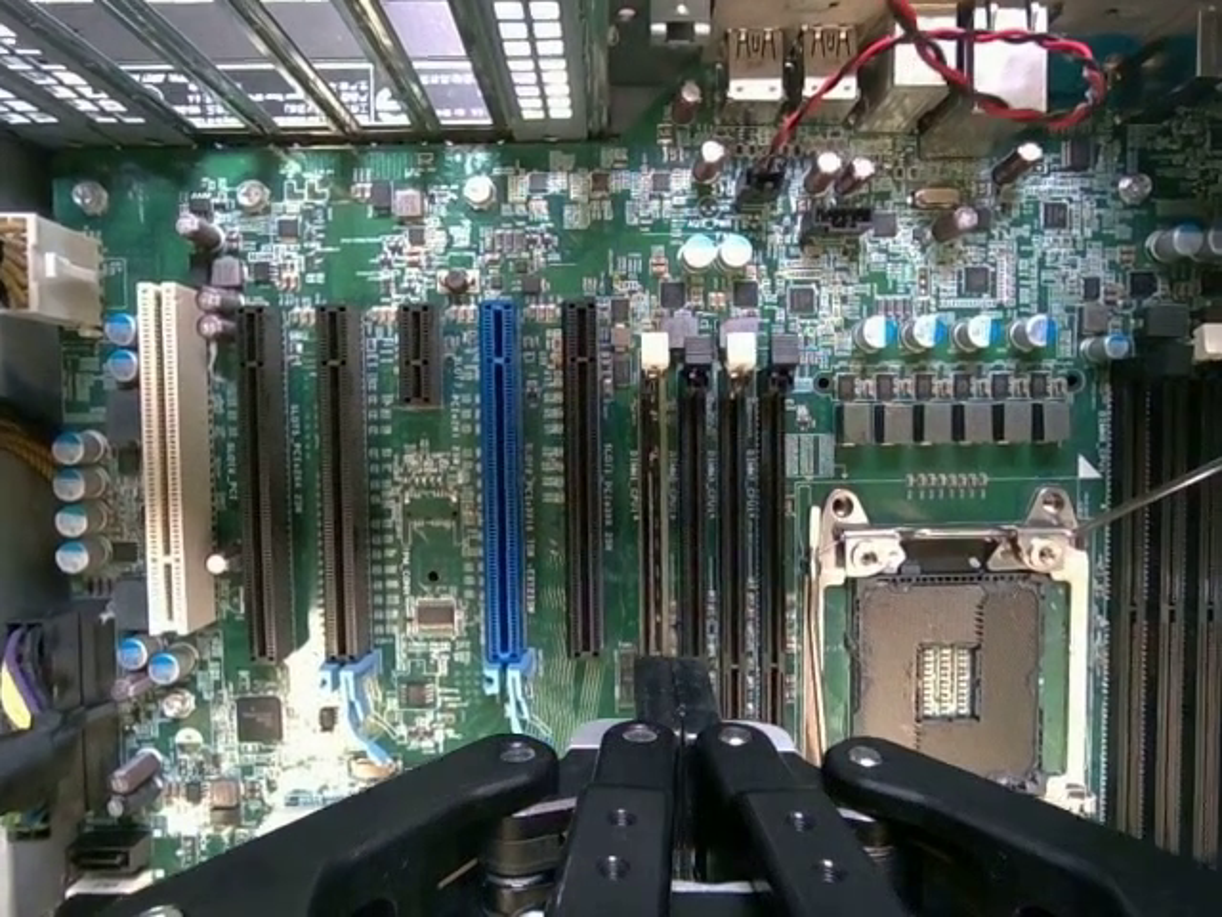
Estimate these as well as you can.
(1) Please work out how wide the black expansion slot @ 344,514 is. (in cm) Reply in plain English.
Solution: The true width of the black expansion slot @ 344,514 is 1.1cm.
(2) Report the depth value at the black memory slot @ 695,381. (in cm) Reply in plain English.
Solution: The estimated depth of the black memory slot @ 695,381 from the camera is 18.1cm.
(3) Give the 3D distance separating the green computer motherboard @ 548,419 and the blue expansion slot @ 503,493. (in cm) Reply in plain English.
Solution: In the real scene, the green computer motherboard @ 548,419 and the blue expansion slot @ 503,493 are separated by 2.2cm, point to point.
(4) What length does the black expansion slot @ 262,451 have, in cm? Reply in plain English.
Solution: Measured along its longest side, the black expansion slot @ 262,451 is about 8.7cm.
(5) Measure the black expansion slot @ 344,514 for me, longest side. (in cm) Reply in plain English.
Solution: In the real world, the longest dimension of the black expansion slot @ 344,514 is about 8.8cm.
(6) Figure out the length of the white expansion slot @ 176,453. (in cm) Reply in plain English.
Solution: At full length, the white expansion slot @ 176,453 measures close to 8.3cm.
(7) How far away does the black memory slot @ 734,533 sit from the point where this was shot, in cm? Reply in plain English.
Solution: As far as I can tell, the black memory slot @ 734,533 is 19.2cm from the camera.
